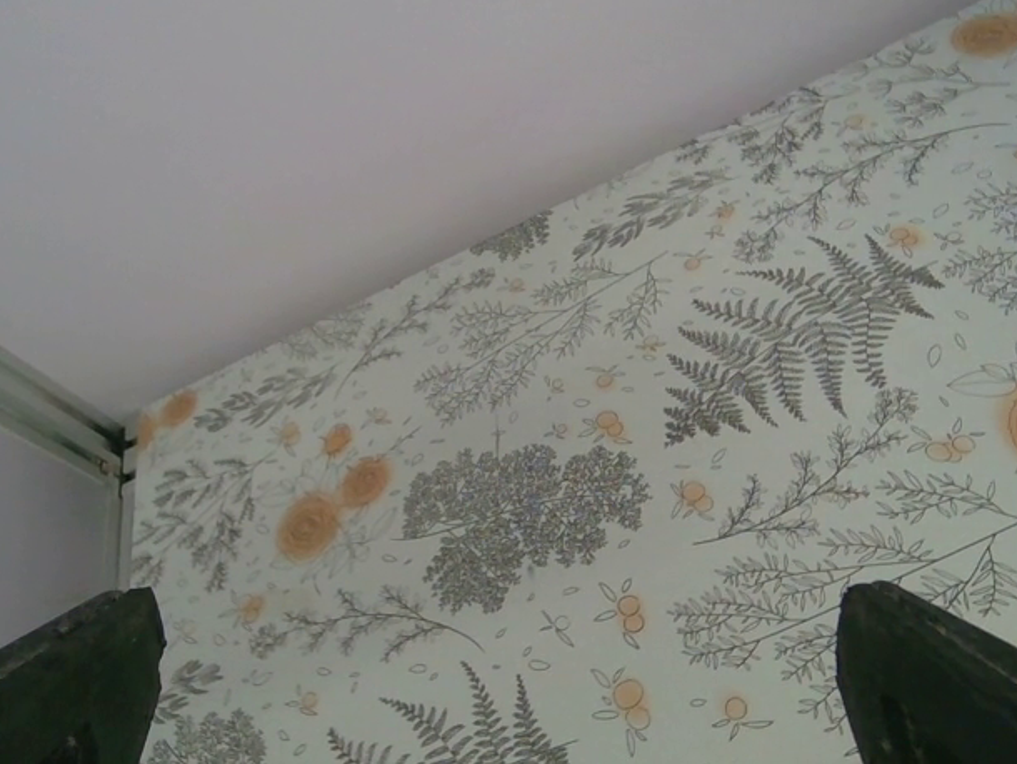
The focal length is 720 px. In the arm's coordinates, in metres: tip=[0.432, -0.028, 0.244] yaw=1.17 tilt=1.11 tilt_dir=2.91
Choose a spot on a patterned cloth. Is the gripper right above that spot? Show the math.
Patterned cloth: at (497, 669)
Going straight down, the gripper lands: below the image
Offset right in the image ≈ -0.082 m
Offset up in the image ≈ 0.058 m
Image right, in the arm's axes = (cos(yaw), sin(yaw)) = (cos(1.17), sin(1.17)) = (0.390, 0.921)
Image up, in the arm's axes = (-sin(yaw), cos(yaw)) = (-0.921, 0.390)
Move = offset right * image right + offset up * image up = -0.082 * (0.390, 0.921) + 0.058 * (-0.921, 0.390) = (-0.085, -0.053) m
New position = tip + move = (0.432, -0.028) + (-0.085, -0.053) = (0.347, -0.081) m
Length of the move = sqrt((-0.085)^2 + (-0.053)^2) = 0.100 m
Lined up (within 0.02 m)? 0.100 >= 0.02, so no
